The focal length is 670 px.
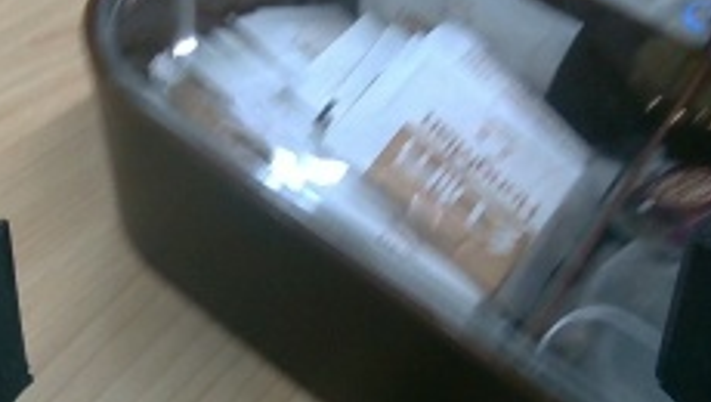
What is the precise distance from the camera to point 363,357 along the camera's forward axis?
0.453 ft

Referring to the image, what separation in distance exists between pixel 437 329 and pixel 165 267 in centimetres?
8.8

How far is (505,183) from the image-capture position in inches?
7.06

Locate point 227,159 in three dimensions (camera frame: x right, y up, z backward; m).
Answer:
(-0.025, 0.008, -0.130)

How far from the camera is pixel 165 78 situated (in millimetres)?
182

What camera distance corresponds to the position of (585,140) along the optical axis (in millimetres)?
205

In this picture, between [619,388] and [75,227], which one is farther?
[75,227]

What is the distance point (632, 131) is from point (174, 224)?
12.9cm

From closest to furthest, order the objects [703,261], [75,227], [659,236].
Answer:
1. [703,261]
2. [659,236]
3. [75,227]

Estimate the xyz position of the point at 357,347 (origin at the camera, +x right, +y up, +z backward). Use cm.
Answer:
(0.0, -3.0, -13.7)

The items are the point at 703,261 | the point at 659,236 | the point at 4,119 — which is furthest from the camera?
the point at 4,119

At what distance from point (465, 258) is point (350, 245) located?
0.053 meters

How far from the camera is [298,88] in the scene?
0.196 meters

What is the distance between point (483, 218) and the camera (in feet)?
0.566

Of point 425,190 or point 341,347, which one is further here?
point 425,190

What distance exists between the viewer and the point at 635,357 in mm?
127

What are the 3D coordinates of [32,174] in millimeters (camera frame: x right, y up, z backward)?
(-98, 8, -194)

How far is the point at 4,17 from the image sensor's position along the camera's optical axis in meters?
0.235

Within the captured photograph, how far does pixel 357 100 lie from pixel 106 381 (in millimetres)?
96

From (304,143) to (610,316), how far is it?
7.8 cm

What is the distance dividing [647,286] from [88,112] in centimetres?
16.9

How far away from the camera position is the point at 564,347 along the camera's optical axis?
124 mm

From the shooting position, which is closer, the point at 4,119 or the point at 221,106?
the point at 221,106
